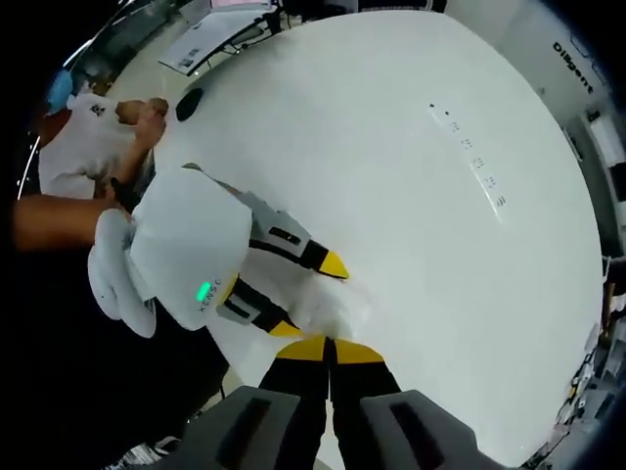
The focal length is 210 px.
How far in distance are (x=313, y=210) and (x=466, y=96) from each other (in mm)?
458

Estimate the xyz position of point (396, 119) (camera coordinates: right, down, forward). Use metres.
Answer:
(0.136, -0.228, 0.317)

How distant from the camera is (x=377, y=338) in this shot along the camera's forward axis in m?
0.300

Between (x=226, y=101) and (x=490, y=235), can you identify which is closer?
(x=490, y=235)

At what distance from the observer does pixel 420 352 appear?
0.954 ft

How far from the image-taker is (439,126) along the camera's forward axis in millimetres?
308

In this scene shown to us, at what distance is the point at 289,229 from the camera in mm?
157

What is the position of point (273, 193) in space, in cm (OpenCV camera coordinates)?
(-8.3, -8.3, 33.1)

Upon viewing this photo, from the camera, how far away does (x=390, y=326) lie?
11.79 inches

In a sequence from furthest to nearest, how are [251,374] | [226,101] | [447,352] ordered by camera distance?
[226,101]
[251,374]
[447,352]

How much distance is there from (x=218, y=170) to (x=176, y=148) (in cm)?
17.5

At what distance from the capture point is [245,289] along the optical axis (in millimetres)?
167

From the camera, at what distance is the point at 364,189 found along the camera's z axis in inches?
12.45

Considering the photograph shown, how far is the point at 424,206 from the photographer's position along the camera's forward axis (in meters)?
0.305

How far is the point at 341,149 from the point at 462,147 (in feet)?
0.784

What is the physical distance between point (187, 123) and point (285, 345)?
1.788ft

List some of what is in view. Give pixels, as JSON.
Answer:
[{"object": "bottle", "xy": [328, 305]}]
